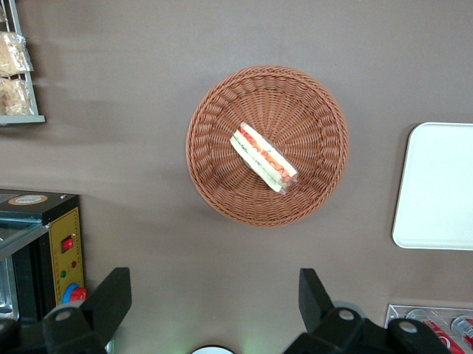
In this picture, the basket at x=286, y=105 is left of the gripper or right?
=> right
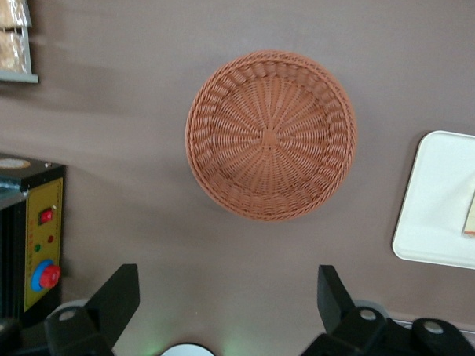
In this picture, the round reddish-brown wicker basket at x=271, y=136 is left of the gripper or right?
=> right
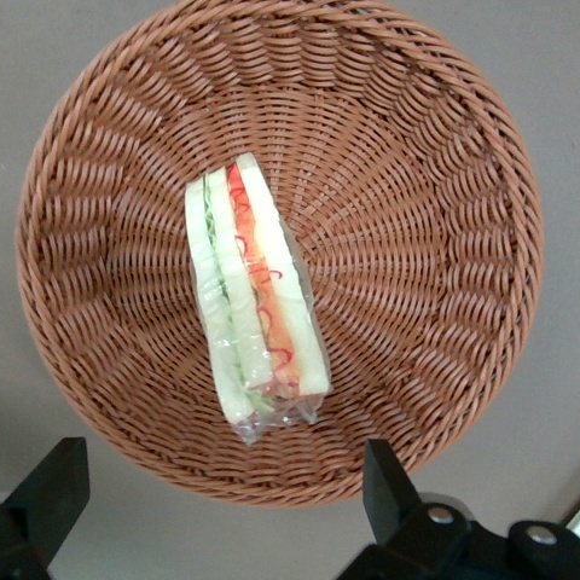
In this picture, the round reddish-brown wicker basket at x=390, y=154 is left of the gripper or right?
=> right
